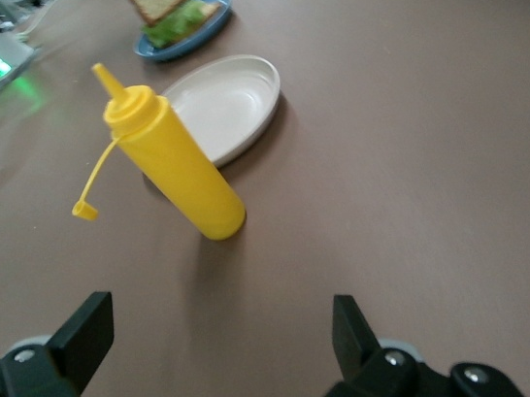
Looking through the camera, the yellow squeeze bottle @ (144, 122) is about 0.231 m away.
The in-plane displacement between the gripper axis and the yellow squeeze bottle @ (144, 122) amounts to 0.054 m to the left and 0.078 m up.
